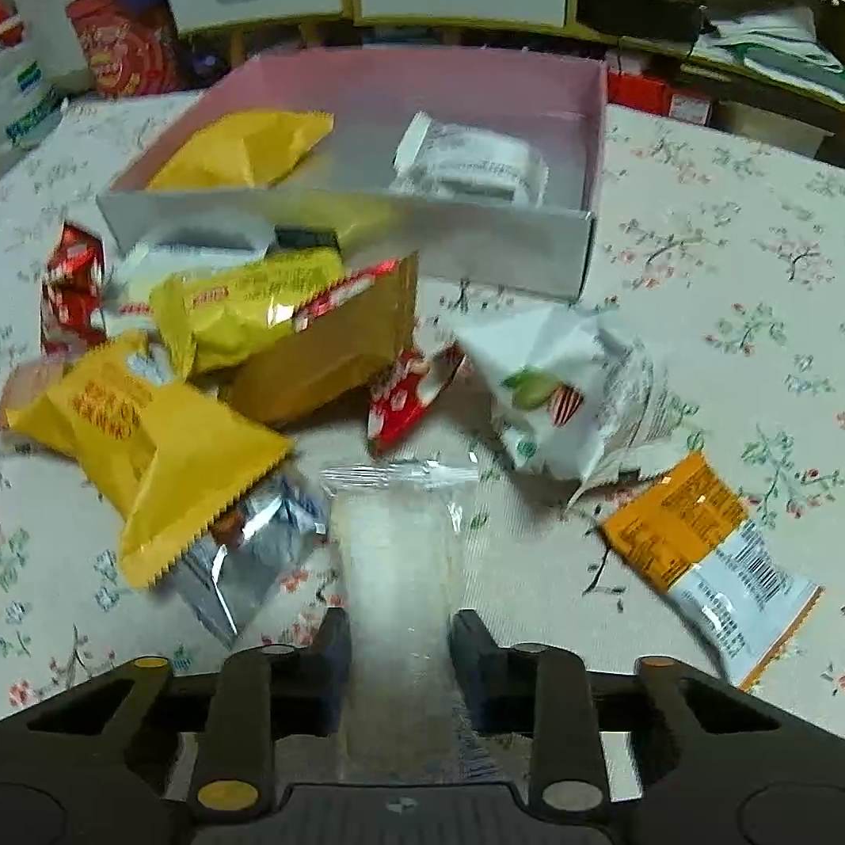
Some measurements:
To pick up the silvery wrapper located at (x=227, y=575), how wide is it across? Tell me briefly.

Close to 2.7 centimeters.

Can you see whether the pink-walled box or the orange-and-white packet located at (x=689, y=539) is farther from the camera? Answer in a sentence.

The pink-walled box is the farther one.

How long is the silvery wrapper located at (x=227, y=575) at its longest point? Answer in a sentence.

I'd guess 5.5 centimeters.

